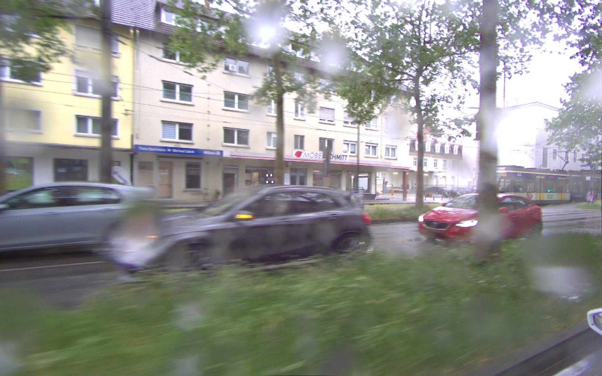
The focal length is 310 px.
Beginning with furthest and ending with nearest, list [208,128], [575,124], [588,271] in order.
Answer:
[575,124] → [208,128] → [588,271]

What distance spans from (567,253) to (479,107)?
11.8 feet

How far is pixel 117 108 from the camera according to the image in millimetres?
20771

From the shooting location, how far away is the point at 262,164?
26.2 meters

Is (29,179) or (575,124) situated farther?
(575,124)

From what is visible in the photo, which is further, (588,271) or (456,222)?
(456,222)

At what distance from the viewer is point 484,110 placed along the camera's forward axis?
464cm

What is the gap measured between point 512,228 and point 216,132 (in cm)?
2066

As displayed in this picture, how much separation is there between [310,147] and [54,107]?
18.7m

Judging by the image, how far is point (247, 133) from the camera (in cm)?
2544

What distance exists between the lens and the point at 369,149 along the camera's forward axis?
1267 inches

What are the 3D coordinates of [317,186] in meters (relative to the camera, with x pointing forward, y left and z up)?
(34.64, -1.59, 0.43)

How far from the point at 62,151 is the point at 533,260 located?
23.9 meters

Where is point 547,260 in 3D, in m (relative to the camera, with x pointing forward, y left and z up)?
(5.29, -4.19, -1.17)

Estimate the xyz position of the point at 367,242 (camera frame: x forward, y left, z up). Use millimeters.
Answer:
(5406, -1117, -869)

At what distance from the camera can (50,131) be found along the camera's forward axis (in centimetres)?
1904

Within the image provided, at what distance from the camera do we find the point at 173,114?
73.8ft

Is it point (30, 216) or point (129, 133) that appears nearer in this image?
point (30, 216)

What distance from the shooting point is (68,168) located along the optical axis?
1957 cm

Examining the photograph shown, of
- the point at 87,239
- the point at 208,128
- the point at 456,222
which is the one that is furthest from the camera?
the point at 208,128

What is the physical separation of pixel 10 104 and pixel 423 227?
23.3 m

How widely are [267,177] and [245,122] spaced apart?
235 inches

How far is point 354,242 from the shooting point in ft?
18.4
